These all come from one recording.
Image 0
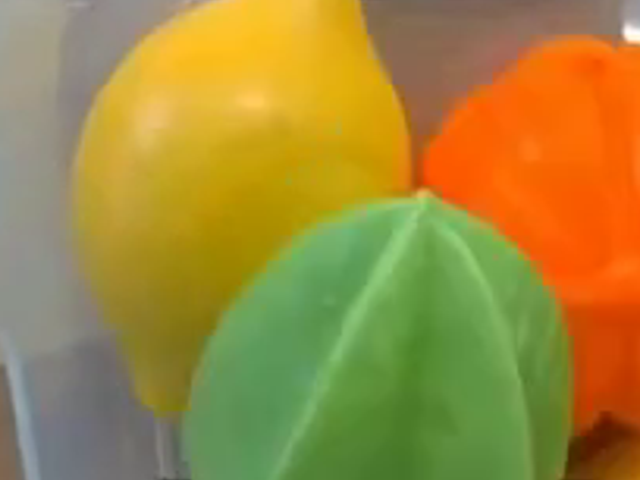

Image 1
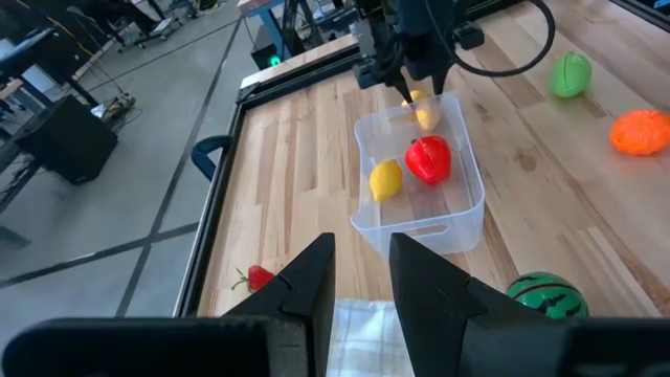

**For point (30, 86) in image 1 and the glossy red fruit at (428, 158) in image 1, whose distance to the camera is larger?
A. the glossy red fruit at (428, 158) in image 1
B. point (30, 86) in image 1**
B.

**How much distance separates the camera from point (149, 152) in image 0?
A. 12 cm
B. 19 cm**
A.

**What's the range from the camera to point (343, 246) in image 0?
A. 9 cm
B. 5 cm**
A.

